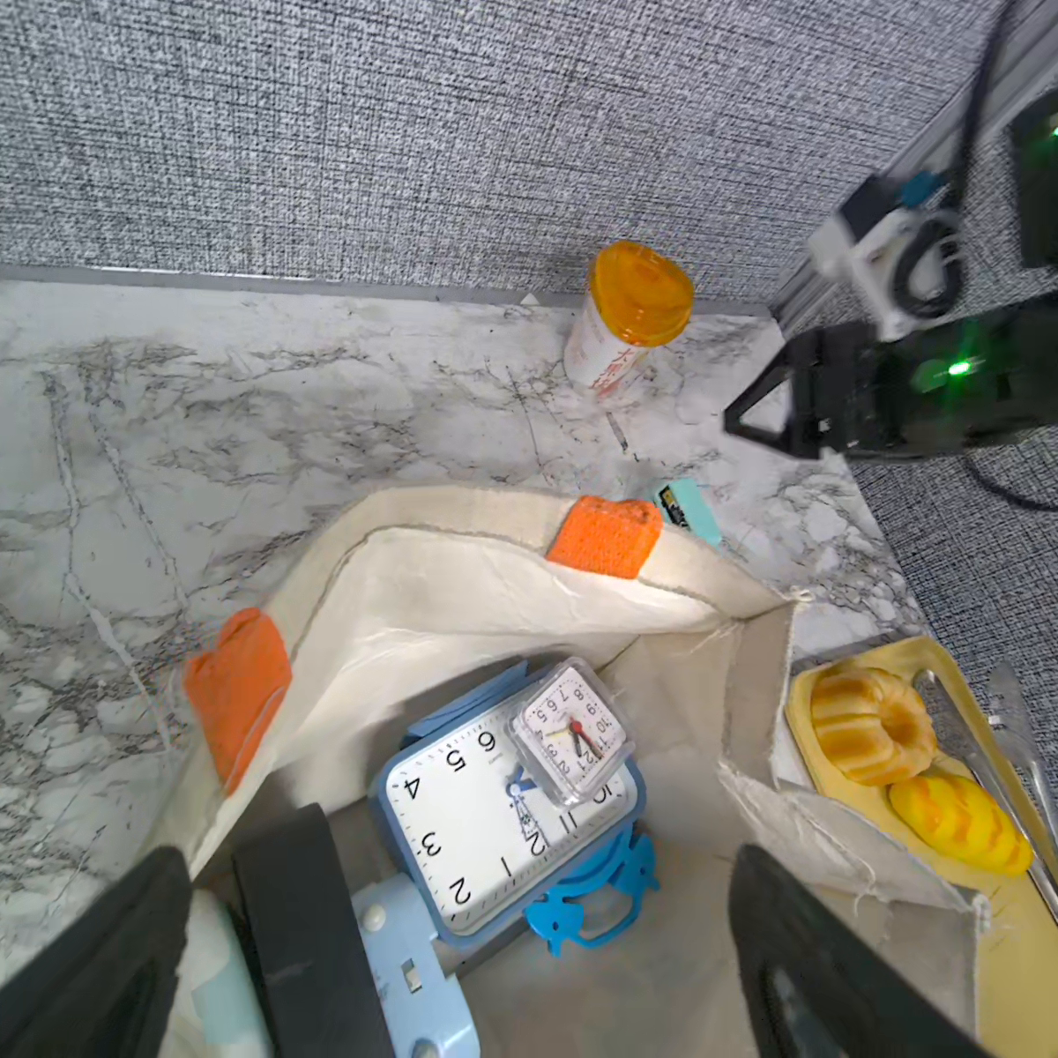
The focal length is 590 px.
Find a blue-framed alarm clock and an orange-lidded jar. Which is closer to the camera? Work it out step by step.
Blue-framed alarm clock: pixel (495, 828), depth ≈ 33.0 cm
Orange-lidded jar: pixel (637, 306), depth ≈ 48.9 cm
Depths: 33.0 < 48.9
Answer: blue-framed alarm clock
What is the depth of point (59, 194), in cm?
44.8
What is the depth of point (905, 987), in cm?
6.6
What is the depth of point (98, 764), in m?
0.344
